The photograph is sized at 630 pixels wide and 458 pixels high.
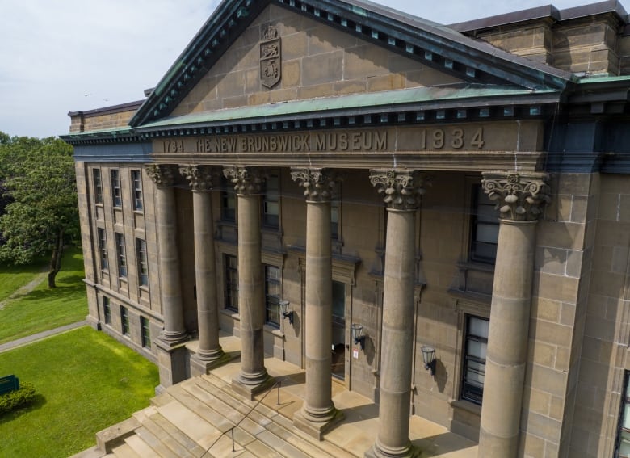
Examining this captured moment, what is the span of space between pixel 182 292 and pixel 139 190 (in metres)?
6.58

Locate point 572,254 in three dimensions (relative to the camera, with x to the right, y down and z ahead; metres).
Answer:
(5.49, 0.53, 9.37)

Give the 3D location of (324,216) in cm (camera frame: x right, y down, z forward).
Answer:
(29, -38, 1366)

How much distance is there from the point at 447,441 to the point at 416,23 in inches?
481

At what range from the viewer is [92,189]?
28.5 m

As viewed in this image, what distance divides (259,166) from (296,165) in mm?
2102

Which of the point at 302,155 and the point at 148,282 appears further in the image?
the point at 148,282

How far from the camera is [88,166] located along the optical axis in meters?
28.1

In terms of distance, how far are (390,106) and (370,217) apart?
5.54m

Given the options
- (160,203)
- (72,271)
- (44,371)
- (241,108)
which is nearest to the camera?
(241,108)

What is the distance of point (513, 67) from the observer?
348 inches

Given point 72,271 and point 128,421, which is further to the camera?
point 72,271

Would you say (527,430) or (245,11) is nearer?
(527,430)

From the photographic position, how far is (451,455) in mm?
13234

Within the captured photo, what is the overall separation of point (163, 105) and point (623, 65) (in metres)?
15.7

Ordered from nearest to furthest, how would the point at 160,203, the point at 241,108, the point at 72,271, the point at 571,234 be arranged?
1. the point at 571,234
2. the point at 241,108
3. the point at 160,203
4. the point at 72,271

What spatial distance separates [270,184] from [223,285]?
21.4 feet

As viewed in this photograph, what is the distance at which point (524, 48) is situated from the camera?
1004 cm

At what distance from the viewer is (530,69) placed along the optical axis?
859 centimetres

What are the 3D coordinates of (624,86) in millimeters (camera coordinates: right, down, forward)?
(5638, -2588, 7992)

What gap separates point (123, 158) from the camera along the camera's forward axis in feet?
79.3

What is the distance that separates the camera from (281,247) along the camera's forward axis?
1888cm

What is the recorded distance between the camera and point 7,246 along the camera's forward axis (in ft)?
139
